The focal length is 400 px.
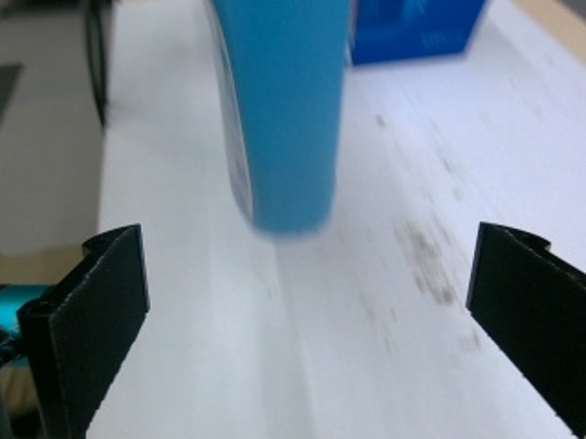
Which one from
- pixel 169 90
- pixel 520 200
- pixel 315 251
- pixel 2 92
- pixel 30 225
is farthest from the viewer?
pixel 2 92

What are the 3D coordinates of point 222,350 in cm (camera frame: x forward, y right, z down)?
(24.9, -4.5, 8.3)

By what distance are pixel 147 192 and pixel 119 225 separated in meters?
0.036

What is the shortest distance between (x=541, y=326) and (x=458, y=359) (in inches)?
7.92

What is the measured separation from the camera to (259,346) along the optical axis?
25.2 cm

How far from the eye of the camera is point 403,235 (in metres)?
0.305

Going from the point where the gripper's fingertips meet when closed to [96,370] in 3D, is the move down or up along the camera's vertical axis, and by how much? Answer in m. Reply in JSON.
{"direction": "down", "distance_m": 0.021}

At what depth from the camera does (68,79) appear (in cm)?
134.1

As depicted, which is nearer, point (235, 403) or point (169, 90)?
point (235, 403)

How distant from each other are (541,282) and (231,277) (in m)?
0.225

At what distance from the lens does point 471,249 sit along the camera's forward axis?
300mm

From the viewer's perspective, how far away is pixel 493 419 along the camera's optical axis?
0.235 metres

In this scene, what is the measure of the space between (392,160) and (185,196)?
0.584 ft

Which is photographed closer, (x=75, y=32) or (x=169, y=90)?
(x=169, y=90)

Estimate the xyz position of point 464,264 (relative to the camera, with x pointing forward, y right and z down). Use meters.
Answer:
(0.293, 0.121, 0.032)

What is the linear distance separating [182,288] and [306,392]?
107mm

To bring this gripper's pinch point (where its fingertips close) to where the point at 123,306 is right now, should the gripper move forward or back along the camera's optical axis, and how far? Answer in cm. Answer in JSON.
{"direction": "back", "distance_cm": 2.9}

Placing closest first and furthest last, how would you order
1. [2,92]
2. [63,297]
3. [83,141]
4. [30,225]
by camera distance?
[63,297] → [30,225] → [83,141] → [2,92]

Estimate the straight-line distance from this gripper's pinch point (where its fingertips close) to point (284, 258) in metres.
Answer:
0.178

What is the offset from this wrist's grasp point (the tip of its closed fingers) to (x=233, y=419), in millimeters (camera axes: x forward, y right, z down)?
(114, -35, 109)

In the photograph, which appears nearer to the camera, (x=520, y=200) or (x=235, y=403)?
(x=235, y=403)

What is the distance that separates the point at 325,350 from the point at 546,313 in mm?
194

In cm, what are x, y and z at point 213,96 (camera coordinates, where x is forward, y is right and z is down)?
(39.2, -8.0, -12.3)

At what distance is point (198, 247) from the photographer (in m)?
0.291

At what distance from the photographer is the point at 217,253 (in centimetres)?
28.9

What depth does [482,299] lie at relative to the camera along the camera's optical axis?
0.092 metres

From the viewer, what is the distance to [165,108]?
0.379 metres
